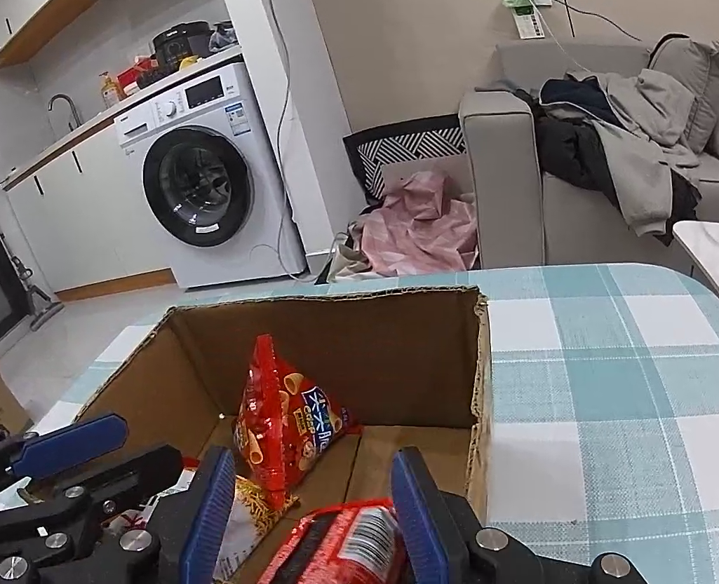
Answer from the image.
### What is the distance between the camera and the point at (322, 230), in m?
1.689 metres.

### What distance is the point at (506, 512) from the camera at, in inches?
8.3 inches.

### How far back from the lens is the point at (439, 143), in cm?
187.2 centimetres.

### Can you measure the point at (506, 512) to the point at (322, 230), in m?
1.541 metres.

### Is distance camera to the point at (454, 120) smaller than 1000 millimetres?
Nope.

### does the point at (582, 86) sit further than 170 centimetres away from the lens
Nope.

